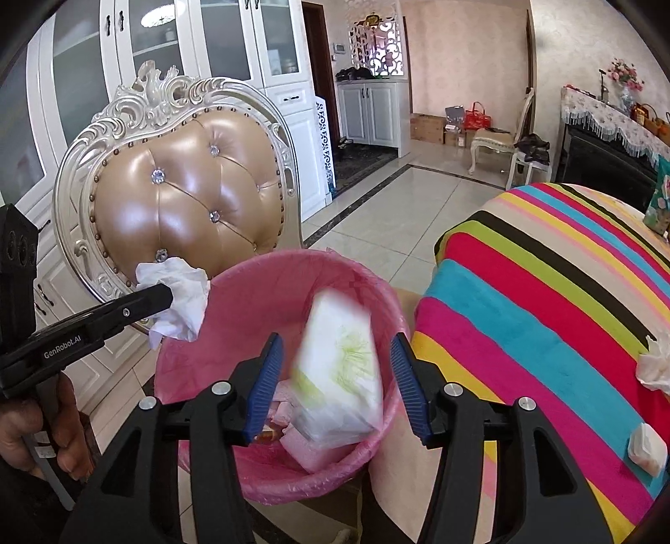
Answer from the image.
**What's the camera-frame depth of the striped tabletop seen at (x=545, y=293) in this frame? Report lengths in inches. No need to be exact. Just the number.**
9

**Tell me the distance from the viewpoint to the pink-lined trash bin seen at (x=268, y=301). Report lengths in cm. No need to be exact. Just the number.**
31

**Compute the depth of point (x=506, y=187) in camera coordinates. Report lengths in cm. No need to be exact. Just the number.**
201

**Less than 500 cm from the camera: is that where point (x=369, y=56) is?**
Yes.

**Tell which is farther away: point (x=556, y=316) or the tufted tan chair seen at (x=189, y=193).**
tufted tan chair seen at (x=189, y=193)

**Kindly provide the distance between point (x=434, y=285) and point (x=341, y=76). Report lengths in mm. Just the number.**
3273

